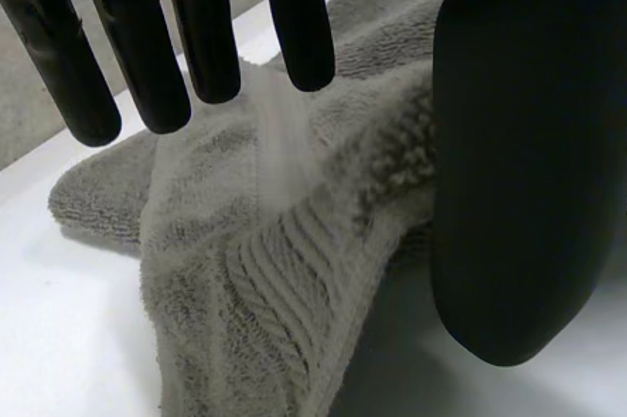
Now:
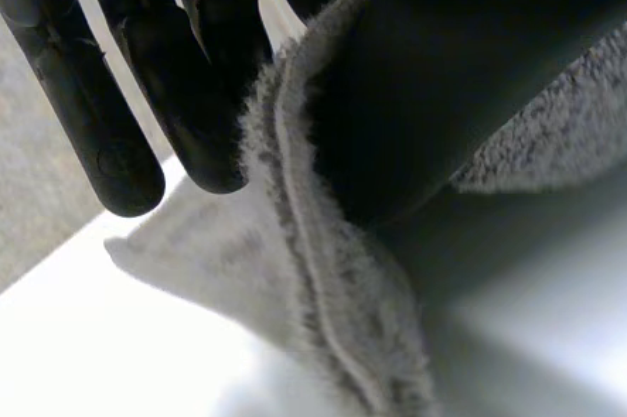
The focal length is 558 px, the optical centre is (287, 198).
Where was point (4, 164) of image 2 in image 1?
out of view
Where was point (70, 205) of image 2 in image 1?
out of view
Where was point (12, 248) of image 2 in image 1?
out of view
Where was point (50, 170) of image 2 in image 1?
out of view
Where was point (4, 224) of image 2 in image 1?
out of view
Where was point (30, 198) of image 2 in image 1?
out of view
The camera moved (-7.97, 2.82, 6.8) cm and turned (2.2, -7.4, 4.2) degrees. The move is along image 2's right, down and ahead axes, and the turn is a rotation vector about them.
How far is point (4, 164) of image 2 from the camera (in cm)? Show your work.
In image 1: out of view, so can't triangulate
Depth ~ 54.7 cm
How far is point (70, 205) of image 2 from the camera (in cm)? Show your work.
In image 1: out of view, so can't triangulate
Depth ~ 57.7 cm
